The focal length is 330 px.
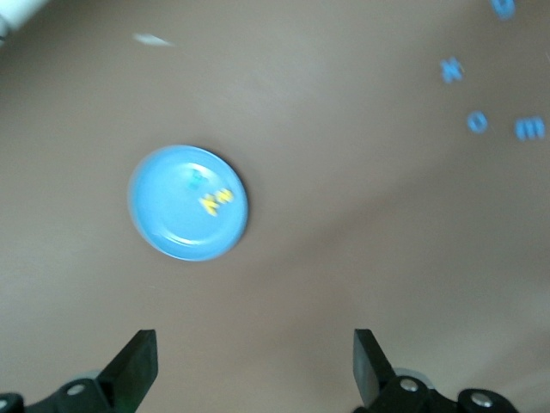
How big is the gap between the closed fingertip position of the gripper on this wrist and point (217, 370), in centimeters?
56.6

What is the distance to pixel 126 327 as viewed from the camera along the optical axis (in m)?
0.653

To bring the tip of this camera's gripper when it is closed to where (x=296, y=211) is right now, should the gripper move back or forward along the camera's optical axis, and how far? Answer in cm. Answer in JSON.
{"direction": "forward", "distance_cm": 40.5}

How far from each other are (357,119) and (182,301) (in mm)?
453

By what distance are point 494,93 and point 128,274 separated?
0.691m

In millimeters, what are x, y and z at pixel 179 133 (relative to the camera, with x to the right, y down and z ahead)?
(-165, -128, 556)

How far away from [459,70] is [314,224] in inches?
12.72

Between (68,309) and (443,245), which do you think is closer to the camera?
(443,245)

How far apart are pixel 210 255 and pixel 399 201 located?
33.4 centimetres

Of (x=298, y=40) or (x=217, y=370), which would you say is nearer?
(x=298, y=40)

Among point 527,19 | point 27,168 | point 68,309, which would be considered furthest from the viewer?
point 68,309

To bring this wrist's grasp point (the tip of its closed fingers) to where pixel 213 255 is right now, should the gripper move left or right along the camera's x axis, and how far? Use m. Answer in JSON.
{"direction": "left", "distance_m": 0.101}

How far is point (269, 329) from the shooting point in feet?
2.052

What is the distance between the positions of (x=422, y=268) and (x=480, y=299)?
0.388 ft

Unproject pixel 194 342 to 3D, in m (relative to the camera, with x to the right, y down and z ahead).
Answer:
(-0.162, 0.259, 0.647)

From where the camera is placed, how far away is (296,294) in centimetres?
60.4

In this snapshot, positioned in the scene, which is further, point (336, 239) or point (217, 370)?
point (217, 370)

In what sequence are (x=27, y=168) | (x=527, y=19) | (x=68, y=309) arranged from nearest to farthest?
(x=527, y=19) < (x=27, y=168) < (x=68, y=309)

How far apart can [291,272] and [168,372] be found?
0.336 meters

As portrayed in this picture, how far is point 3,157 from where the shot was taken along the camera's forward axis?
23.33 inches

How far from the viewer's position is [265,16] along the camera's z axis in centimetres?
50.3

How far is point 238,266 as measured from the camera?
60.2 centimetres

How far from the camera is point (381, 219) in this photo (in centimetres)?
55.9

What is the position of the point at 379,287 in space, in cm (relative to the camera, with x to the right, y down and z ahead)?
(18.0, 13.7, 58.7)

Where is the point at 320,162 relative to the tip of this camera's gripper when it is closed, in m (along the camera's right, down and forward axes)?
(0.080, -0.141, 0.383)

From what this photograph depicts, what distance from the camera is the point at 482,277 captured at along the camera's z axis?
56.6 centimetres

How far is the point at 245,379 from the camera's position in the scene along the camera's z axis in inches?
25.81
